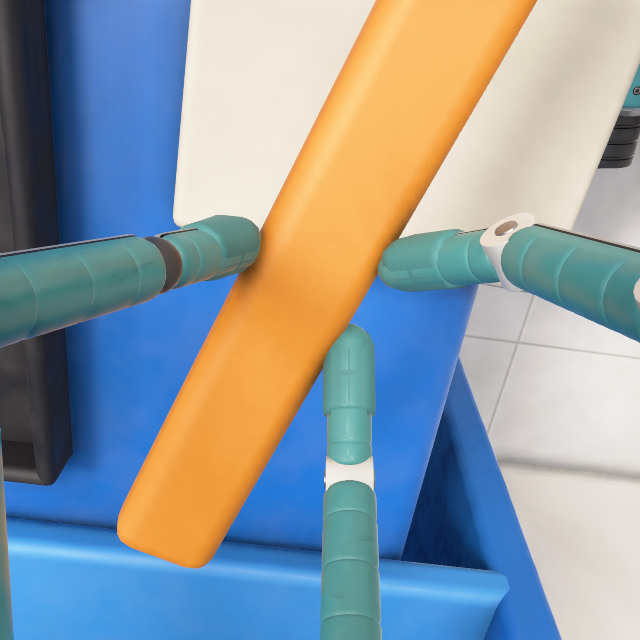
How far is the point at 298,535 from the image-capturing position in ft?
1.442

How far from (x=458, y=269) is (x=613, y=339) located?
1205 mm

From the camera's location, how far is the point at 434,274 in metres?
0.152

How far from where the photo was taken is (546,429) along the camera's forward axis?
4.335ft

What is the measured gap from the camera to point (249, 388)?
0.583ft

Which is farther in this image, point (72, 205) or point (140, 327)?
point (140, 327)

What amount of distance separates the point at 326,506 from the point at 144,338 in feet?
0.769

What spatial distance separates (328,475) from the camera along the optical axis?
164 mm

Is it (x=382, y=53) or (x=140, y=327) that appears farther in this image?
(x=140, y=327)

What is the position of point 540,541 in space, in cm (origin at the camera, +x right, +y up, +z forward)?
(42.0, -42.2, 116.2)

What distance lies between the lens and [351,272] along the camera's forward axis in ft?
0.545

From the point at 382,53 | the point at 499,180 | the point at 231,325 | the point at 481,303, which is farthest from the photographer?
the point at 481,303

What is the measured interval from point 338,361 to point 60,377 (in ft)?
0.811

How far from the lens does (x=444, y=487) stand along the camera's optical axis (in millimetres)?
591

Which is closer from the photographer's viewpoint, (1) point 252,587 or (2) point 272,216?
(2) point 272,216

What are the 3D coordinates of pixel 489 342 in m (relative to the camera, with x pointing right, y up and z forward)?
(0.340, -0.045, 1.223)

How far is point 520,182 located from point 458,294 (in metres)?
0.079

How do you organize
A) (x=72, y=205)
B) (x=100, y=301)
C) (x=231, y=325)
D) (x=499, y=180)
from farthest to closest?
(x=72, y=205) > (x=499, y=180) > (x=231, y=325) > (x=100, y=301)

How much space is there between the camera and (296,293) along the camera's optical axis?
16.8 cm

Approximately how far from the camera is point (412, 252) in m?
0.156

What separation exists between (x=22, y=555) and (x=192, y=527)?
0.285m

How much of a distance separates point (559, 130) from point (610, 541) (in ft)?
3.737

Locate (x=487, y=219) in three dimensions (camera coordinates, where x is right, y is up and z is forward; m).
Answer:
(0.083, 0.050, 0.302)
